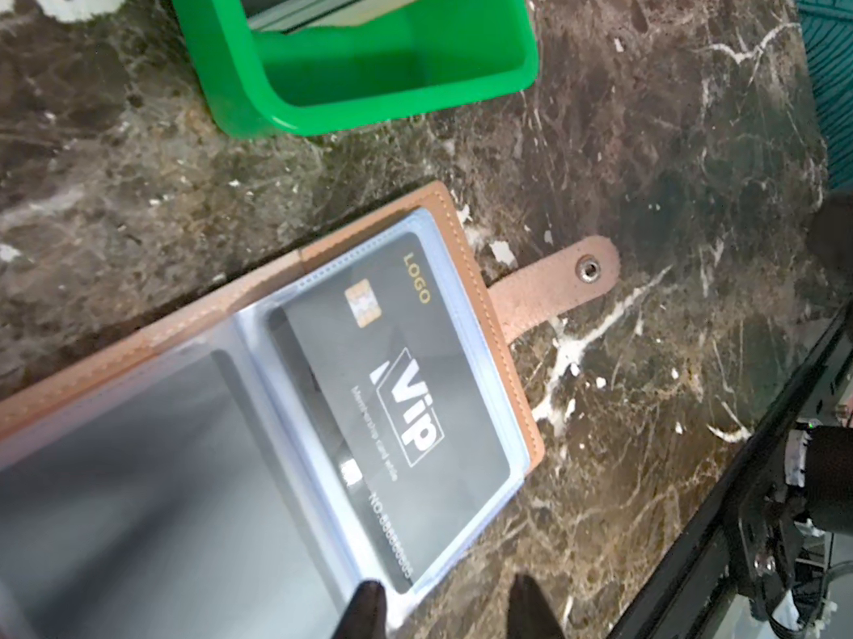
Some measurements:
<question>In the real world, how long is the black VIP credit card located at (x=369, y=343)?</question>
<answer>8.5 cm</answer>
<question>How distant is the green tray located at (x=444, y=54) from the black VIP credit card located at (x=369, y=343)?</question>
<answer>9.2 cm</answer>
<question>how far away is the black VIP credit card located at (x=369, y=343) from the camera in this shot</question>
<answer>15.4 cm</answer>
